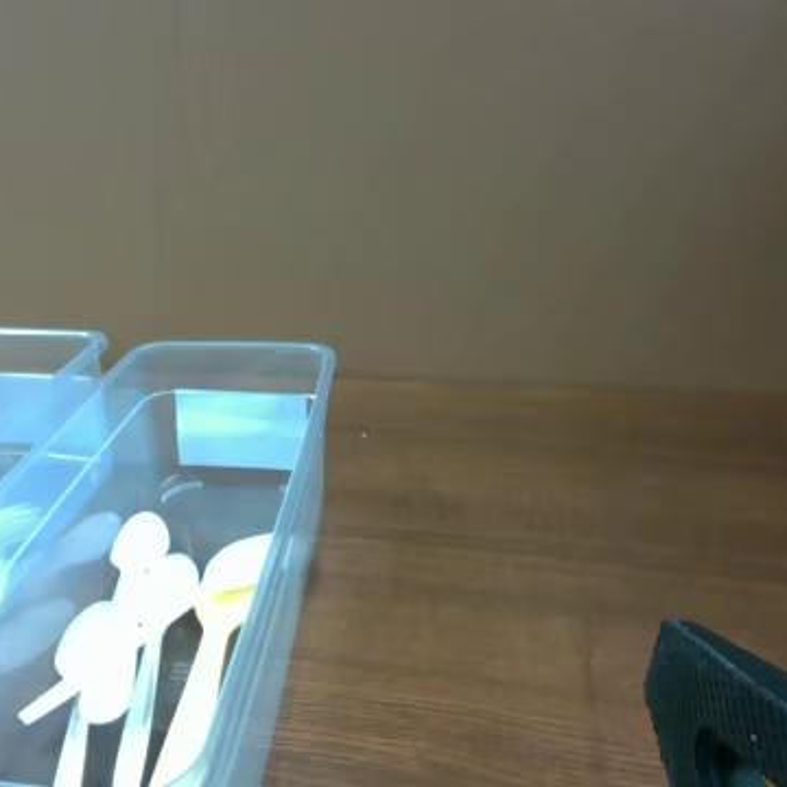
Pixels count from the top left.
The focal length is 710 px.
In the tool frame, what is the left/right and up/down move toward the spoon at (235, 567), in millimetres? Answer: 39 mm to the left, 174 mm down
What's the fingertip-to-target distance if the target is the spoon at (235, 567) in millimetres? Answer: 296 mm
